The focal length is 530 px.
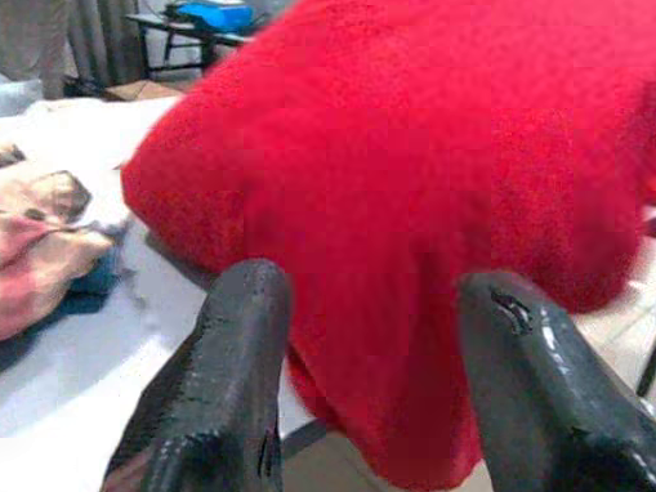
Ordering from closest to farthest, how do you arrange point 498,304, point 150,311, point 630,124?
point 498,304 → point 630,124 → point 150,311

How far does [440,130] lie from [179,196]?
0.550 ft

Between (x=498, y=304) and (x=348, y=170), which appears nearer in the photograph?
(x=498, y=304)

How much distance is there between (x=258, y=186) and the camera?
269mm

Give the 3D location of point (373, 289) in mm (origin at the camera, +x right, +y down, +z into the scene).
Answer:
(20, 20, 237)

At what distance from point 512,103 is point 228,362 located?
204 millimetres

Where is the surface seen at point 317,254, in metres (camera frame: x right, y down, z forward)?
(-0.005, 0.004, 0.251)

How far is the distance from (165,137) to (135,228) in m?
0.120

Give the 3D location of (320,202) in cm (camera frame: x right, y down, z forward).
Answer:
(-0.4, -2.0, 25.0)

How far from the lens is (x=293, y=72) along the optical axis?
27.9cm

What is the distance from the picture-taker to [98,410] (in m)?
0.254

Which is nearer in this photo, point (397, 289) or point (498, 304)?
point (498, 304)

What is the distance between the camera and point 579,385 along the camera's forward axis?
0.063 meters

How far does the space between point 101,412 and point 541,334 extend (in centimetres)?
23.9

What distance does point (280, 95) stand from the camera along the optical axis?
27.6 cm

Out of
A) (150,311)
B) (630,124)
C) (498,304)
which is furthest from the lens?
(150,311)

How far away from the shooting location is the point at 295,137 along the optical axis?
261mm

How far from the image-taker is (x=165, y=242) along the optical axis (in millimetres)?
376

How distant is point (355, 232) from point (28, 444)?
176 mm

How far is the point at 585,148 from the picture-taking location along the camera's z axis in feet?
0.735

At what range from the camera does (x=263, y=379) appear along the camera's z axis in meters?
0.071

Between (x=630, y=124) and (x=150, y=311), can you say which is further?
(x=150, y=311)

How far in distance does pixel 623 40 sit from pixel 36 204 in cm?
31.8
